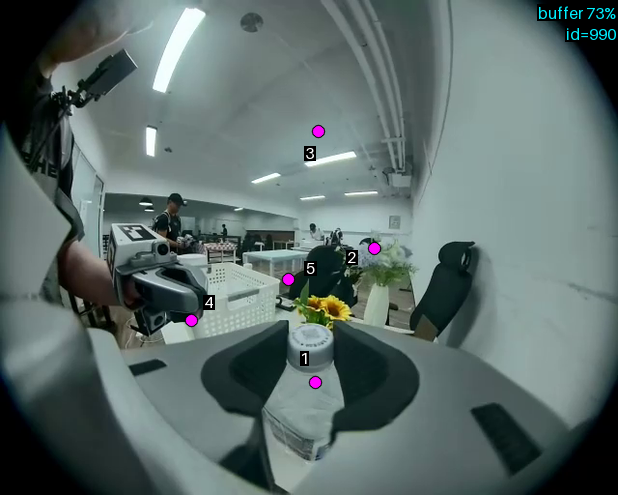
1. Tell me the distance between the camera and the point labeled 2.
The point labeled 2 lies at roughly 35 cm from the camera.
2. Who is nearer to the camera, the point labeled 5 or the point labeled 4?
Weighing the point labeled 5 against the point labeled 4 for camera distance, the nearer is the point labeled 4.
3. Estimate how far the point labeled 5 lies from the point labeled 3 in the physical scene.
The distance separating the point labeled 3 and the point labeled 5 is roughly 382 cm.
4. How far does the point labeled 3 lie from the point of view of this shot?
The point labeled 3 lies at roughly 293 cm from the camera.
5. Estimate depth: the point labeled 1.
The camera sees the point labeled 1 at a depth of 29 cm.
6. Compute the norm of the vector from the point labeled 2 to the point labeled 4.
From the point labeled 2 to the point labeled 4 it is 40 cm.
